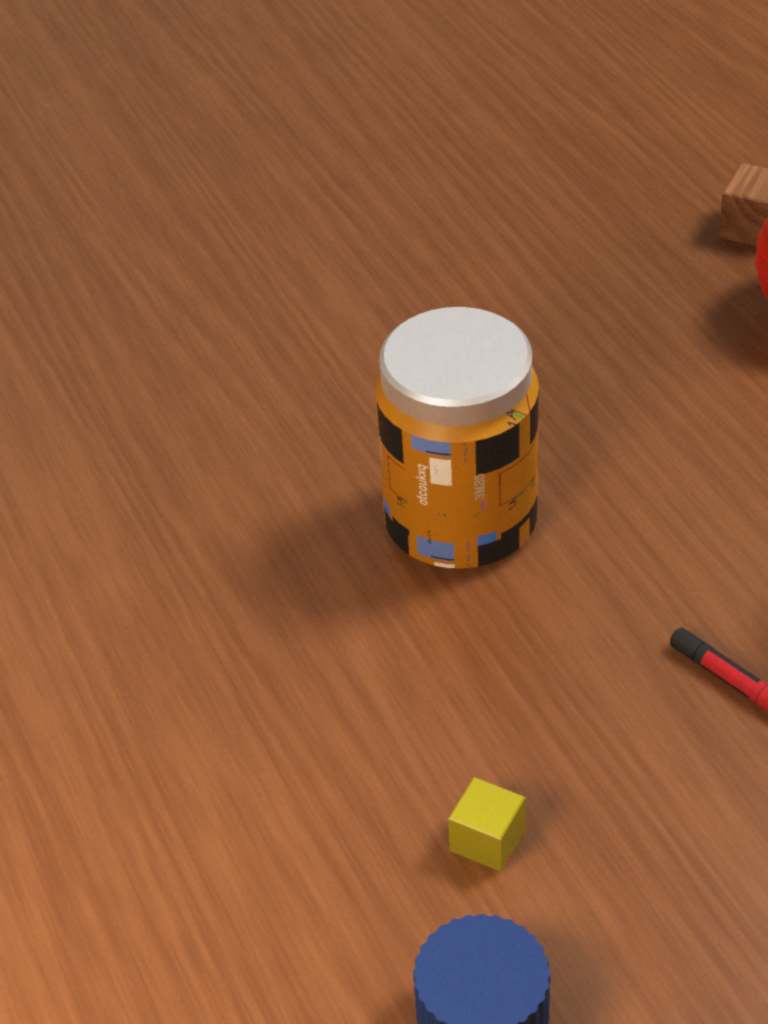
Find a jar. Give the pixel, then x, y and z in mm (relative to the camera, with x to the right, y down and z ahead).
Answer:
[458, 437], at (32, -32, 812)

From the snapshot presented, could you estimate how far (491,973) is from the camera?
68.9cm

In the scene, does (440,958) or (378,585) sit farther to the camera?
(378,585)

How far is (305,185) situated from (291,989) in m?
0.524

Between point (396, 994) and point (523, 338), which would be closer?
point (396, 994)

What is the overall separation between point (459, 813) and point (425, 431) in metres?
0.167

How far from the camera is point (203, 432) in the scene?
95.1 centimetres

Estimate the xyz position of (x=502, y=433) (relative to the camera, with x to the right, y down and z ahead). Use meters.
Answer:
(0.051, -0.034, 0.816)

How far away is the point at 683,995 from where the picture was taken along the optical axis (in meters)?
0.714

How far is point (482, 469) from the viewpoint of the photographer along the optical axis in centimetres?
82.6

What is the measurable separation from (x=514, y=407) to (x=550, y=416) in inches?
5.08

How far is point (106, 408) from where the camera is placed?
0.967m

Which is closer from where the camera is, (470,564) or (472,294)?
(470,564)

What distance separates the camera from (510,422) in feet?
2.682

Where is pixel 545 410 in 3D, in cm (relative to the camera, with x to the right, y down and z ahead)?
(8.0, -5.1, 94.9)

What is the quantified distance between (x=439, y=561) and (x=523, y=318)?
189 millimetres

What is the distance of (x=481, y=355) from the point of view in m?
0.821

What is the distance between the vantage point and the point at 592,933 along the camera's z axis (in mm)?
735
